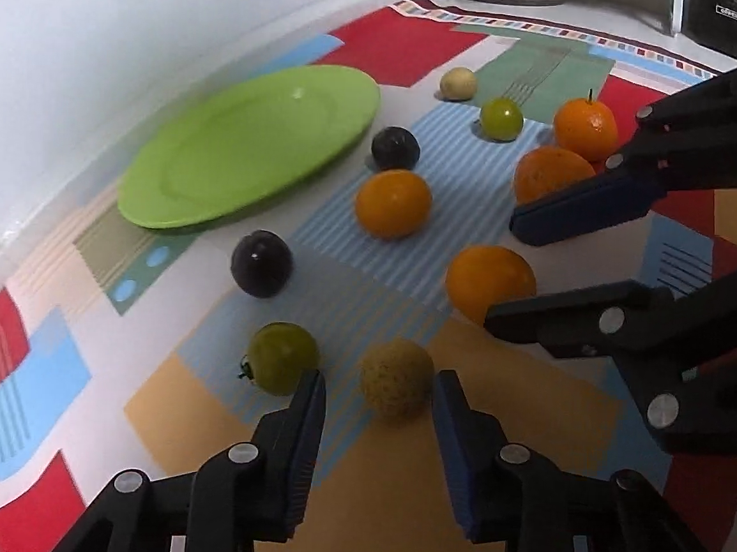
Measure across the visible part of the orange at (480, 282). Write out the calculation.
True size: about 3.1 cm
Edges: (450, 300), (523, 258)
Size in pixels = sqrt((523 - 450)^2 + (300 - 258)^2) = 84 px
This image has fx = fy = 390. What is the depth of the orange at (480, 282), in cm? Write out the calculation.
Depth = focal length * true size / size in pixels = 390 * 3.1 / 84 = 14.4 cm
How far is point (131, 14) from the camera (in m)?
0.244
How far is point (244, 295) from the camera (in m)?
0.186
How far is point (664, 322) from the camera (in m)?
0.067
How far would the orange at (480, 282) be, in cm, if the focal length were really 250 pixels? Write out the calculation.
Depth = focal length * true size / size in pixels = 250 * 3.1 / 84 = 9.2 cm
